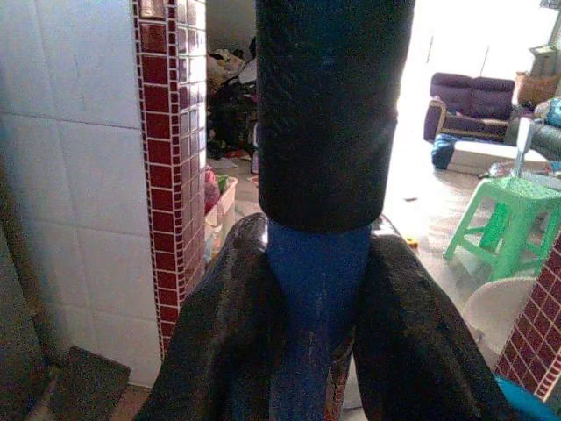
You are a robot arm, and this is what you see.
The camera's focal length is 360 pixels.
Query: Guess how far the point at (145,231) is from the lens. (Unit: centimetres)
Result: 72.8 cm
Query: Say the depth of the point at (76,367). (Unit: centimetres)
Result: 87.6 cm
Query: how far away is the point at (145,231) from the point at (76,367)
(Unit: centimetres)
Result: 43.3 cm
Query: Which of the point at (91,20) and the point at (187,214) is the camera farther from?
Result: The point at (187,214)
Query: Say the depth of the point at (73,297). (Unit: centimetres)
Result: 83.8 cm
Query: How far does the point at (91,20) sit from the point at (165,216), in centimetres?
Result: 35.2 cm
